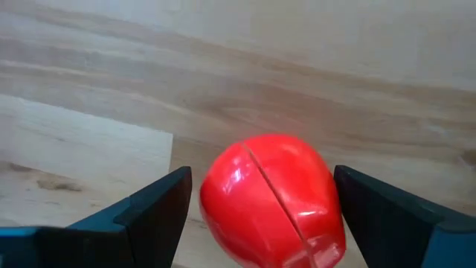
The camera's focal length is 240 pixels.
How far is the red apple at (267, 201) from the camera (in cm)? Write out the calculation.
Real size ~ 5.3 cm
Edges: (200, 201), (338, 201)
Size in the image = 338 - 200 = 138 px
Distance from the camera = focal length * real size / size in the image = 240 * 5.3 / 138 = 9.2 cm
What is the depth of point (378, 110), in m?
0.120
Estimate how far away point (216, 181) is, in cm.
9.3
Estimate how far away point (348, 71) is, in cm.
11.7
